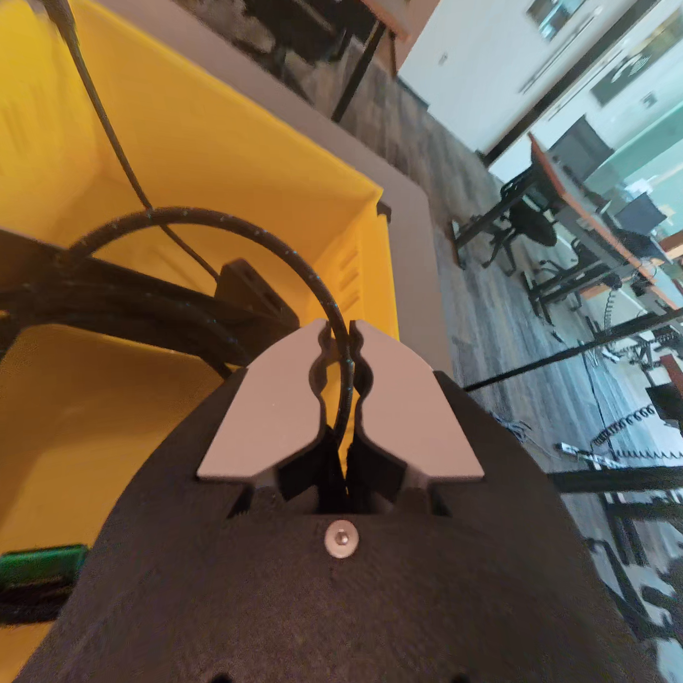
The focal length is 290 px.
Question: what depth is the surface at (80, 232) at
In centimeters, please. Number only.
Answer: 19.4

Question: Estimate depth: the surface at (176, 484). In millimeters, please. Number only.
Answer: 62

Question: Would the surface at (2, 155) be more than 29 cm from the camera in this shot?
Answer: nope

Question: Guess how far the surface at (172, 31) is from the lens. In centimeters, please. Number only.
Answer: 36.0

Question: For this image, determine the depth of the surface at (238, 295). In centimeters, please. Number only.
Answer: 18.2

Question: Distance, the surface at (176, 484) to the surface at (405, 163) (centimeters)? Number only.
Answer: 306.1

